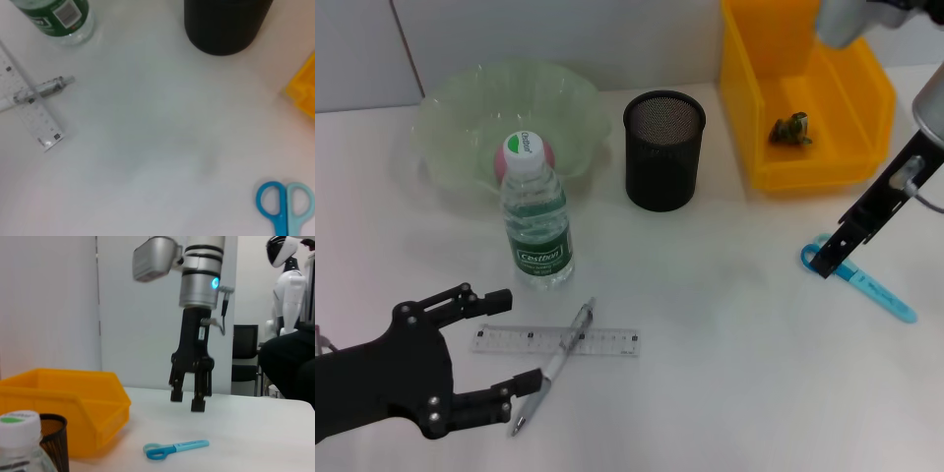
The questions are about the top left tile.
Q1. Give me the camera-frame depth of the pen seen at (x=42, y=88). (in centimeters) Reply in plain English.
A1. The z-distance from the camera to the pen seen at (x=42, y=88) is 31.6 cm.

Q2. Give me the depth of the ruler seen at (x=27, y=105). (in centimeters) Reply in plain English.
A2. The z-distance from the camera to the ruler seen at (x=27, y=105) is 31.8 cm.

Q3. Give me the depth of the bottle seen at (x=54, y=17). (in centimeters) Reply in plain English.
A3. The z-distance from the camera to the bottle seen at (x=54, y=17) is 26.7 cm.

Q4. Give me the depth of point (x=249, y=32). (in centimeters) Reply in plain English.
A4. The z-distance from the camera to point (x=249, y=32) is 28.1 cm.

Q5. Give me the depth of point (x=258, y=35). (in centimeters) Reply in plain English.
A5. The z-distance from the camera to point (x=258, y=35) is 31.6 cm.

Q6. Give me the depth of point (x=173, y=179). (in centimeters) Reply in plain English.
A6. The z-distance from the camera to point (x=173, y=179) is 29.4 cm.

